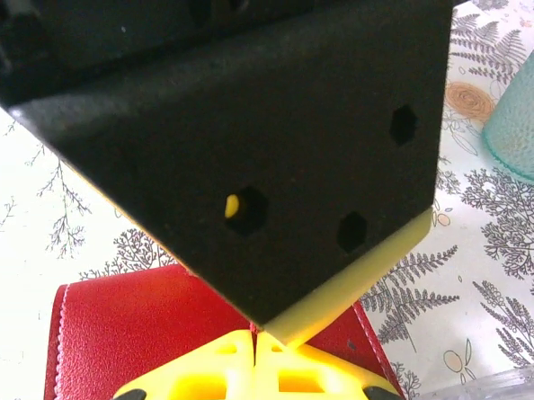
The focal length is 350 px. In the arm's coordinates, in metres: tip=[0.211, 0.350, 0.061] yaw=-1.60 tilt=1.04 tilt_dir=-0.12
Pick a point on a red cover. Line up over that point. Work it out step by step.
Red cover: pixel (119, 327)
Spot straight below the gripper: (253, 349)
Offset right in the picture ≈ -0.037 m
Offset up in the picture ≈ 0.005 m
Picture right, in the arm's axes = (cos(yaw), sin(yaw)) = (cos(-1.60), sin(-1.60)) = (-0.029, -1.000)
Picture up, in the arm's axes = (-sin(yaw), cos(yaw)) = (1.000, -0.029)
Move = offset right * picture right + offset up * picture up = -0.037 * (-0.029, -1.000) + 0.005 * (1.000, -0.029) = (0.006, 0.037) m
New position = tip + move = (0.211, 0.350) + (0.006, 0.037) = (0.217, 0.387) m
Length of the move = sqrt(0.006^2 + 0.037^2) = 0.037 m
Lined up already (within 0.02 m)? 0.037 >= 0.02, so no
